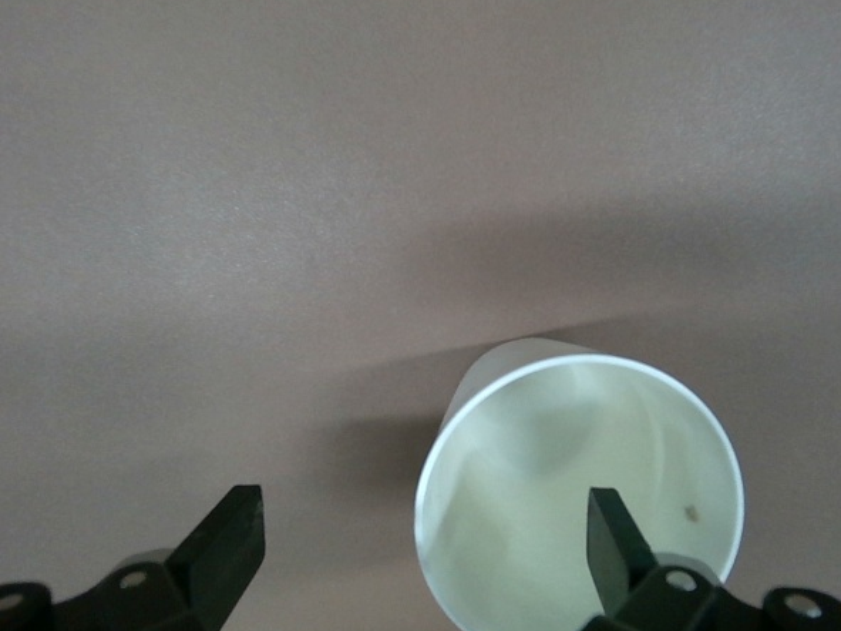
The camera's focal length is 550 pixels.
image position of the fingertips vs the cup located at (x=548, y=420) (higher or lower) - lower
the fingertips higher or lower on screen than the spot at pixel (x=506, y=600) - higher
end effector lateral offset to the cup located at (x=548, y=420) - 0.04 m to the right
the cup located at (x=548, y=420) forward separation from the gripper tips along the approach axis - 0.05 m
